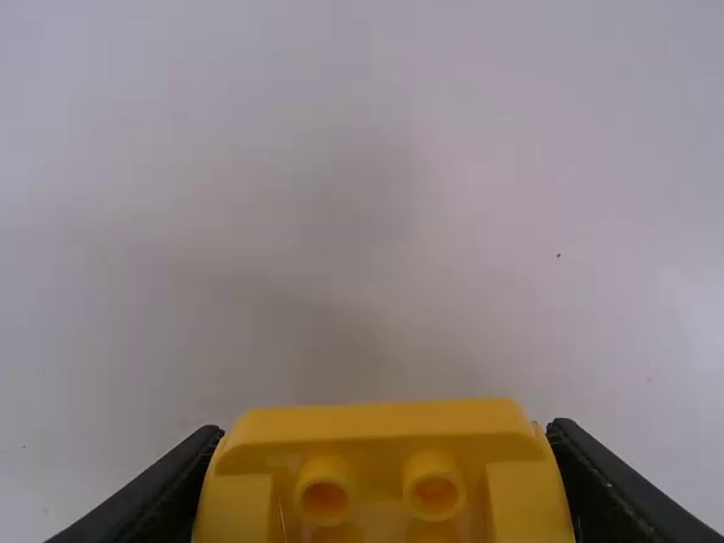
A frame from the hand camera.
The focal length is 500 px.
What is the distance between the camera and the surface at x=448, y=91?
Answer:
about 119 mm
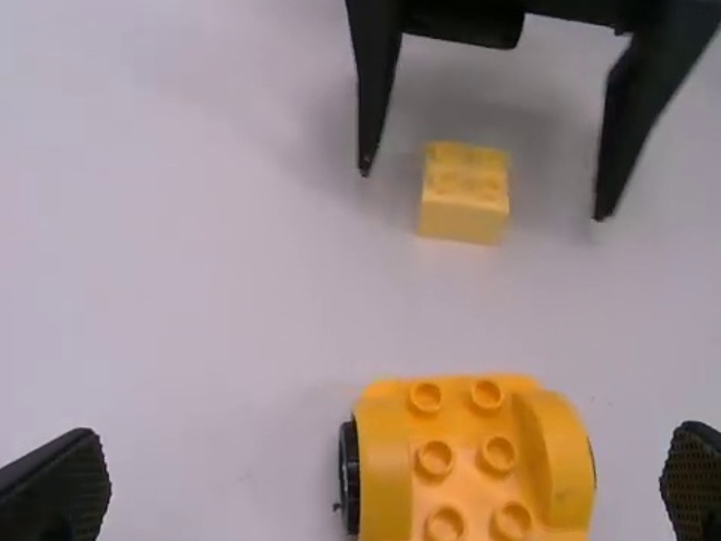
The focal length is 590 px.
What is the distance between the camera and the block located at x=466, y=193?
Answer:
about 210 mm
